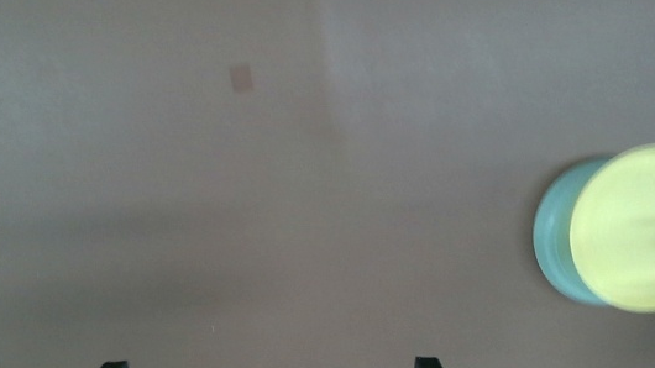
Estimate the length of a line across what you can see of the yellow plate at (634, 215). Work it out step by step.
Actual size ≈ 18.5 cm
Edge pixels: (632, 150), (632, 310)
Apparent size = 310 - 150 = 160 px
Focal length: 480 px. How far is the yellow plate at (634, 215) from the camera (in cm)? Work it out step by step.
Distance = focal length · actual size / apparent size = 480 · 18.5 / 160 = 55.5 cm
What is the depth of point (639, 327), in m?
0.591
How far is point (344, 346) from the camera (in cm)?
59.0
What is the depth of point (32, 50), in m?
0.547
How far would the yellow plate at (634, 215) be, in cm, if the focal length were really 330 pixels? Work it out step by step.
Distance = focal length · actual size / apparent size = 330 · 18.5 / 160 = 38.2 cm
